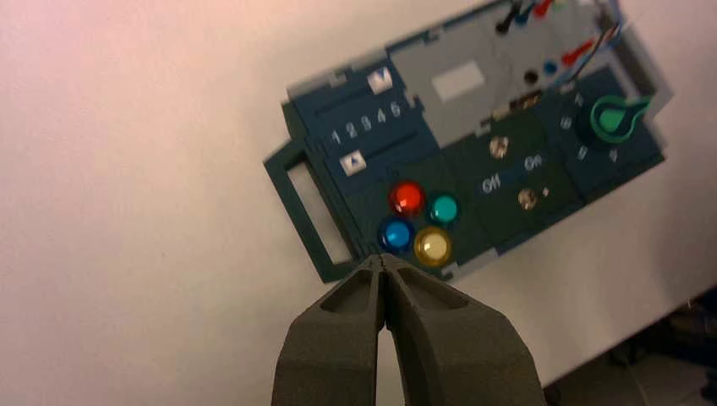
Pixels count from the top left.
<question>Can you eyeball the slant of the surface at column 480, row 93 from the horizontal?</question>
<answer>1 degree</answer>
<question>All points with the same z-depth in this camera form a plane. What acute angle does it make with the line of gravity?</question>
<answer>80 degrees</answer>
